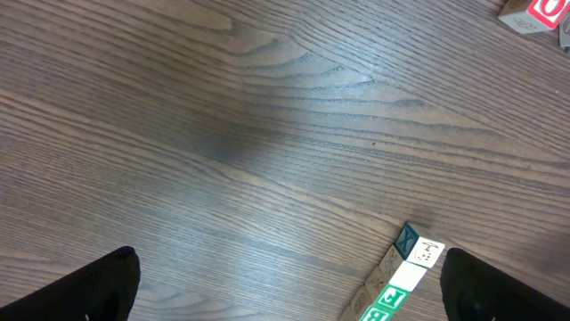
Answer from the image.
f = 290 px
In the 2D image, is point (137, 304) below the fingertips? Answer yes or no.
Yes.
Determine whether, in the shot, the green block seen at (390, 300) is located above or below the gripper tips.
The green block seen at (390, 300) appears below the gripper tips in the shot.
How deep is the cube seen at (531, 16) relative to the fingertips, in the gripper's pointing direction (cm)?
The cube seen at (531, 16): 18.2cm.
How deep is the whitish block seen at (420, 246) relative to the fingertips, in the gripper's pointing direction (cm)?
The whitish block seen at (420, 246): 14.8cm.
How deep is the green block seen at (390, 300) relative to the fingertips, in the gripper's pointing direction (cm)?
The green block seen at (390, 300): 13.8cm.
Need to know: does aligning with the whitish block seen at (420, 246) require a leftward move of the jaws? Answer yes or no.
no
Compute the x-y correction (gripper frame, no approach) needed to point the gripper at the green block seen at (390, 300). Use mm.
It's 110mm to the right and 192mm down in the gripper's frame.
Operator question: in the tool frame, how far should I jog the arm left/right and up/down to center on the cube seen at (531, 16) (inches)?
To center the cube seen at (531, 16) on the tool axis, the gripper moves 7.6in to the right and 3.0in up.
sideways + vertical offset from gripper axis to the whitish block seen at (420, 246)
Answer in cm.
It's 13.3cm to the right and 12.8cm down.
